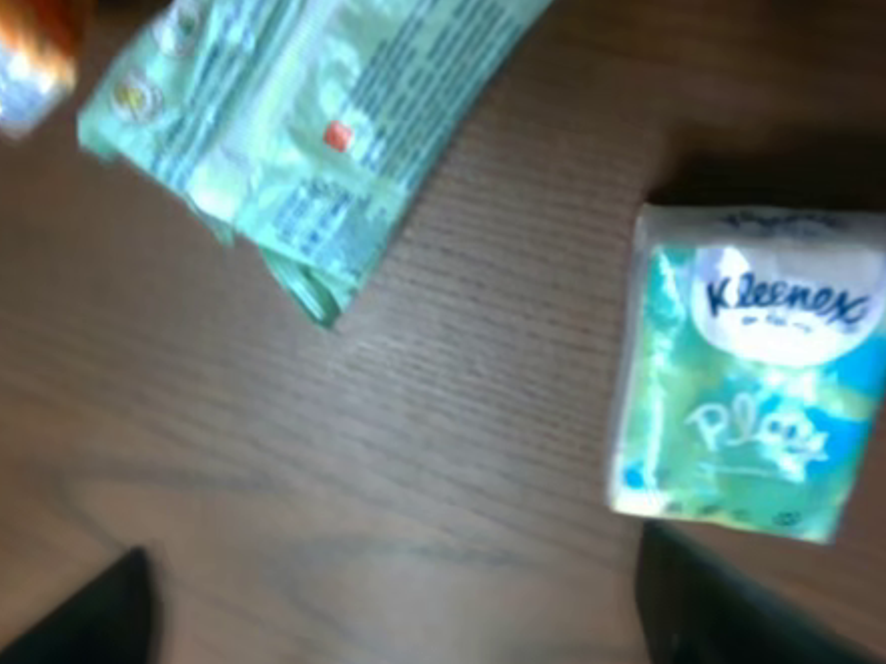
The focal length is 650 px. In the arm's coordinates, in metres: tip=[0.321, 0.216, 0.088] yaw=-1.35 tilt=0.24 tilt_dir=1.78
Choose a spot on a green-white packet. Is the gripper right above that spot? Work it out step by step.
Green-white packet: pixel (281, 101)
Going straight down, the gripper lands at: (467, 332)
Gap right in the picture ≈ -0.037 m
Gap up in the picture ≈ 0.063 m
Picture right, in the arm's axes = (cos(yaw), sin(yaw)) = (cos(-1.35), sin(-1.35)) = (0.219, -0.976)
Picture up, in the arm's axes = (-sin(yaw), cos(yaw)) = (0.976, 0.219)
Move = gap right * picture right + gap up * picture up = -0.037 * (0.219, -0.976) + 0.063 * (0.976, 0.219) = (0.053, 0.050) m
Target = tip + move = (0.321, 0.216) + (0.053, 0.050) = (0.374, 0.266) m
Length of the move = sqrt(0.053^2 + 0.050^2) = 0.073 m
Lined up (within 0.02 m)? 0.073 >= 0.02, so no
